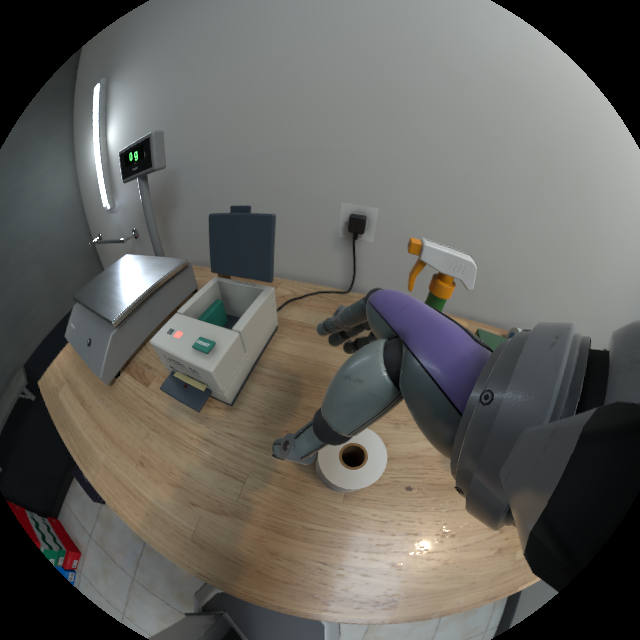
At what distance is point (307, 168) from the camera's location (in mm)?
375

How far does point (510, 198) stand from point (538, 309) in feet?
1.081

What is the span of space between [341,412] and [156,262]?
21.73 inches

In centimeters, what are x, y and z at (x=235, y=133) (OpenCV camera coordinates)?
(-19.1, -42.1, 34.0)

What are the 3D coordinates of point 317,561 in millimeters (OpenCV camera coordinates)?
(-3, 276, 139)

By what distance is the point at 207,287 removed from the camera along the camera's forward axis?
1.143ft

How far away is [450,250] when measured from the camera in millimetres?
213

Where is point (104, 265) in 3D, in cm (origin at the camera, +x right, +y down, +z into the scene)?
(-129.3, -32.7, 82.5)

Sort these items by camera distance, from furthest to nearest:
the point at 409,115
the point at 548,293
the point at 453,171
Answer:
the point at 548,293, the point at 453,171, the point at 409,115

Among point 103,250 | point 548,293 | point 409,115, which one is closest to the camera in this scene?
point 409,115

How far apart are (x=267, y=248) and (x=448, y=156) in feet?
1.248

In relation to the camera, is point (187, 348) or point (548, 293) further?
point (548, 293)

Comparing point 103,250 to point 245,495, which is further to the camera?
point 103,250

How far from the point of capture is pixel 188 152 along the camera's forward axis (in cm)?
38.0

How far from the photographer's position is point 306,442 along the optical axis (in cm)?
10.4

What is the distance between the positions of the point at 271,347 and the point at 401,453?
27.7cm

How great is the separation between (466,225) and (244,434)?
55.0cm

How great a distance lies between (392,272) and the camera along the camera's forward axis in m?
0.480

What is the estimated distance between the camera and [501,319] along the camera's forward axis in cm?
45.5

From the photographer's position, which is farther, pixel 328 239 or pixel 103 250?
pixel 103 250

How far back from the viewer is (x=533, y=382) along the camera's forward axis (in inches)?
1.10

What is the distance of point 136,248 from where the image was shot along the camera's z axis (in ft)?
2.156

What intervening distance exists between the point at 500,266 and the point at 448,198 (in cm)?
20.6
